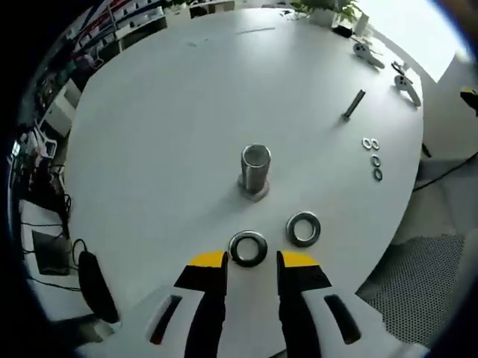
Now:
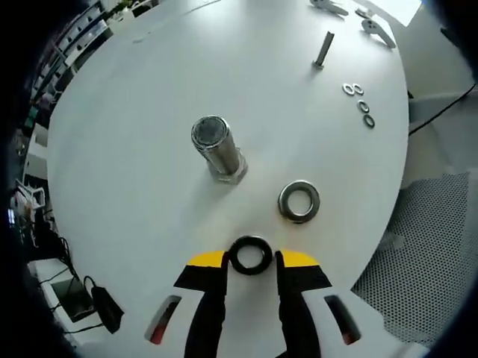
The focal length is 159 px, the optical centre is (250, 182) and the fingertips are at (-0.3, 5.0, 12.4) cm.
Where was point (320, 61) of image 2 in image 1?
[348, 113]
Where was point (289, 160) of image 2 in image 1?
[303, 193]
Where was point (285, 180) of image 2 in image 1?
[296, 209]
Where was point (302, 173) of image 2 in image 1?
[311, 206]
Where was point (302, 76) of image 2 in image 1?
[330, 124]
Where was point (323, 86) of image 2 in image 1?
[345, 137]
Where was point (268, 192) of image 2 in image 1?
[280, 215]
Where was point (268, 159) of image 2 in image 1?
[286, 188]
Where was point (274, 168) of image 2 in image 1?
[289, 197]
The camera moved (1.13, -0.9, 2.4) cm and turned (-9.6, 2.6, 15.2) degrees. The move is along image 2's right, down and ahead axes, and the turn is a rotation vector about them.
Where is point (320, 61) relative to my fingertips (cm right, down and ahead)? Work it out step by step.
In image 1: (348, 113)
Lens distortion: too large to triangulate
Estimated depth ≈ 14.4 cm
Right of the camera ≈ 8.9 cm
Down from the camera ≈ -15.4 cm
From the fingertips = (right, down, depth) − fingertips = (8.9, -15.4, 14.4) − (-0.3, 5.0, 12.4) = (9.2, -20.4, 2.0) cm
Between the fingers? no
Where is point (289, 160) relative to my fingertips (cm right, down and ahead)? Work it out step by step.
In image 1: (303, 193)
Lens distortion: small
With the camera's turn undone = (303, 193) rotated by (9.6, -2.6, -15.2) degrees = (293, 153)
Parallax in y = 153 − 160 = -7 px, too small to triangulate
Estimated depth ≈ 13.4 cm
Right of the camera = (x − centre x) × depth ÷ focal length = (289 − 250) × 13.4 ÷ 159 = 3.3 cm
Down from the camera = (y − centre y) × depth ÷ focal length = (160 − 182) × 13.4 ÷ 159 = -1.9 cm
From the fingertips = (right, down, depth) − fingertips = (3.3, -1.9, 13.4) − (-0.3, 5.0, 12.4) = (3.6, -6.9, 1.0) cm
Between the fingers? no
